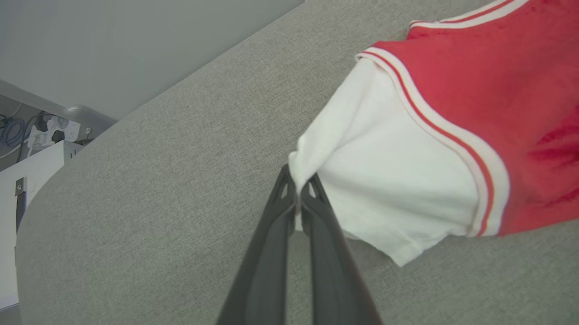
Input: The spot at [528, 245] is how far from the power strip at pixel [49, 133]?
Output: 111.3 cm
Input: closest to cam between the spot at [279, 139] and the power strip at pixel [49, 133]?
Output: The spot at [279, 139]
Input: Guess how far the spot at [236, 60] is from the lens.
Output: 24.0 cm
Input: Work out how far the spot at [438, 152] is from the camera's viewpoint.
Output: 13.2 cm
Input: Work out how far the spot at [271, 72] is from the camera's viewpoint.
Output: 21.9 cm
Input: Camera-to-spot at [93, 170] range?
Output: 23.1 cm
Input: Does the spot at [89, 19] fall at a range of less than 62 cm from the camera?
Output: Yes
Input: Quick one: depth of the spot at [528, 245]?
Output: 14.2 cm
